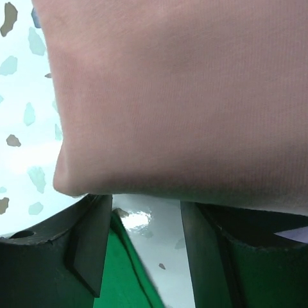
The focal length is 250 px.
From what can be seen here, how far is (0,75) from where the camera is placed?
0.16 meters

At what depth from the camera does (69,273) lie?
0.230ft

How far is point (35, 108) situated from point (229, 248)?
14.5cm

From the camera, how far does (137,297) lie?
176mm

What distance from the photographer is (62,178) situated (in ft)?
0.31

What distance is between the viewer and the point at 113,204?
0.16m

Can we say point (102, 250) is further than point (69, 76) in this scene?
Yes

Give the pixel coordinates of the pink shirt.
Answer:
(206, 96)

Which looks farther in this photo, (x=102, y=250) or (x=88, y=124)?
(x=102, y=250)

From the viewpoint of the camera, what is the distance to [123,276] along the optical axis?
174 mm

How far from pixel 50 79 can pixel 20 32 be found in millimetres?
33

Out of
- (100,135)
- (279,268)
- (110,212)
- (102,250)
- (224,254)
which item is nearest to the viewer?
(279,268)

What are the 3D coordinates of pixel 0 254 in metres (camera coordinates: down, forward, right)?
(0.017, 0.042, -0.027)

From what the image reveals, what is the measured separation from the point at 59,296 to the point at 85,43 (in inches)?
3.29

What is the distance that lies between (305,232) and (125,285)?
0.12m

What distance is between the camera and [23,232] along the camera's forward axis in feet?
0.25

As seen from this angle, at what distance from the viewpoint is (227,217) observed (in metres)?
0.09

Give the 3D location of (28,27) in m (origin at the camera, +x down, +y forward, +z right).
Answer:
(-0.076, 0.149, -0.076)
